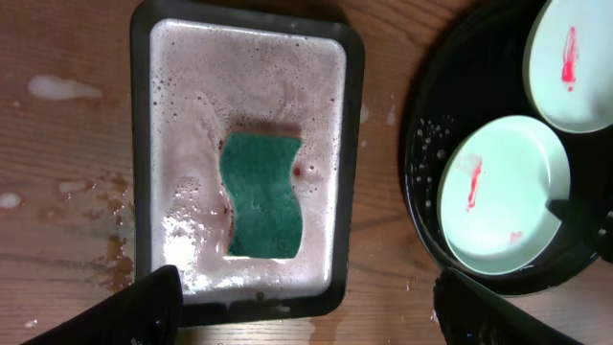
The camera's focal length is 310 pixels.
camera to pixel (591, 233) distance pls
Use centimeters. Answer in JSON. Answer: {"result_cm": 34.0}
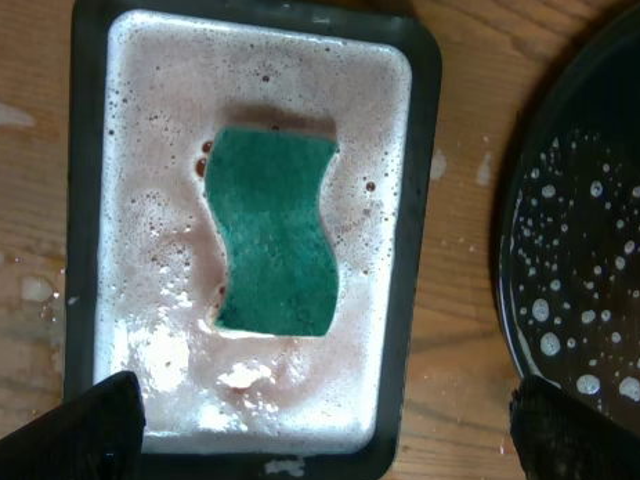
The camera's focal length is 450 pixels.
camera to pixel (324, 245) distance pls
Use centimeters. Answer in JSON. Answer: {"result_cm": 26.2}
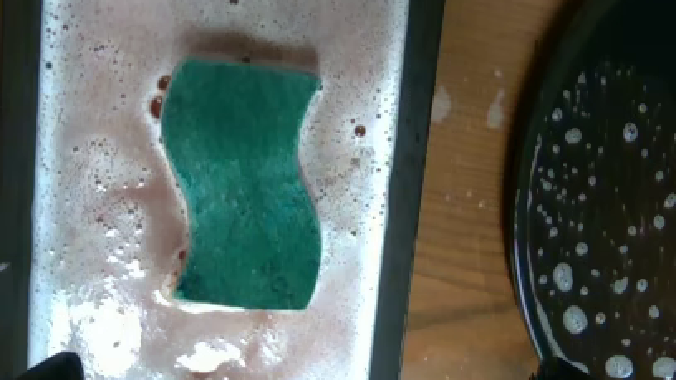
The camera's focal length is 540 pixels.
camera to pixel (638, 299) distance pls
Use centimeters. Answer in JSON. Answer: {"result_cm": 32.8}
